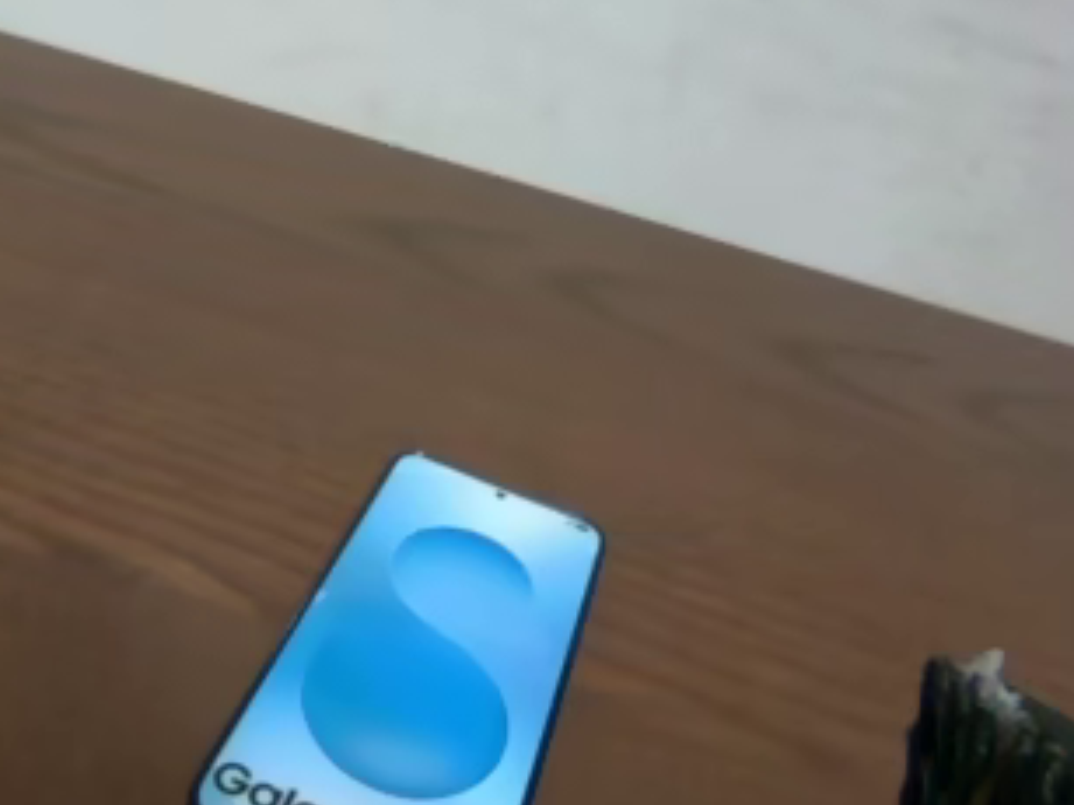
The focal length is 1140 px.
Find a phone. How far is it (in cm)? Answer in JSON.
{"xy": [376, 764], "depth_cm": 27.8}
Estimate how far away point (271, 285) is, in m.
0.465
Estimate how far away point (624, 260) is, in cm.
57.0
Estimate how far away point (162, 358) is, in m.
0.406
